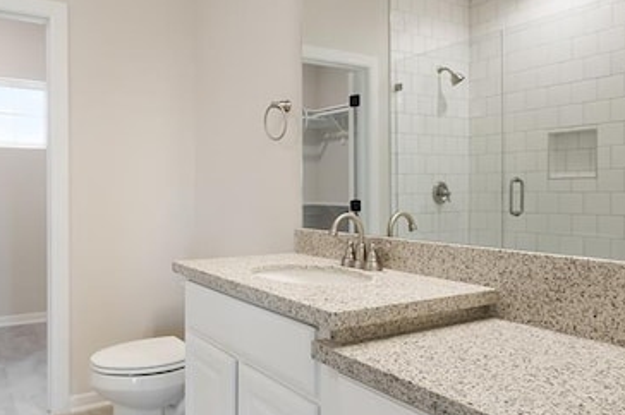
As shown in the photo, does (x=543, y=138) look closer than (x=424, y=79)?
Yes

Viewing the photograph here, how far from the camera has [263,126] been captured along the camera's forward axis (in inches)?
89.1

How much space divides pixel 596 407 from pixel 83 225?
228 centimetres

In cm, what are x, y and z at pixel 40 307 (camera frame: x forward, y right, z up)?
(395, -236, -87)

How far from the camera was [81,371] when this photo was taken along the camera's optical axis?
2.41 m

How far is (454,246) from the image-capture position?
4.99ft

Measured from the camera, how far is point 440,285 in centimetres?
141

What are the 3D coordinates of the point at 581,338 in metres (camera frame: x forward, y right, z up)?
(1.20, 0.57, -0.29)

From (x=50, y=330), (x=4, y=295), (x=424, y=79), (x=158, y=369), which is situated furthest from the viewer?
(x=4, y=295)

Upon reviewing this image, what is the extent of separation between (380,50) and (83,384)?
2.14 meters

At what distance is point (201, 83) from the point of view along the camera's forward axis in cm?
275

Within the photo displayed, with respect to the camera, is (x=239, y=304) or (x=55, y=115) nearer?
(x=239, y=304)

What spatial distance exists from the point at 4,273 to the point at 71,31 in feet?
7.96

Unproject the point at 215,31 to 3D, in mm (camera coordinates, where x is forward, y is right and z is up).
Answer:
(2614, -532, 946)

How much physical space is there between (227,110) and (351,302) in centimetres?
165

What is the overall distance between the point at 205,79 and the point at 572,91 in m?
1.91

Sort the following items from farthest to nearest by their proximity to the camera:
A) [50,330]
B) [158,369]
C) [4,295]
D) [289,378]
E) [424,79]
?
[4,295], [50,330], [158,369], [424,79], [289,378]

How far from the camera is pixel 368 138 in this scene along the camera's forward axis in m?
1.83

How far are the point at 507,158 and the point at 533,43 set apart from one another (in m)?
0.29

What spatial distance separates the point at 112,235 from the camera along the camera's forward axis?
8.28ft

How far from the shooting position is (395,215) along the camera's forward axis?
5.67 feet

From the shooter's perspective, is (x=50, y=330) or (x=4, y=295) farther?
(x=4, y=295)

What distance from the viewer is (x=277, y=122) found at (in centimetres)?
219
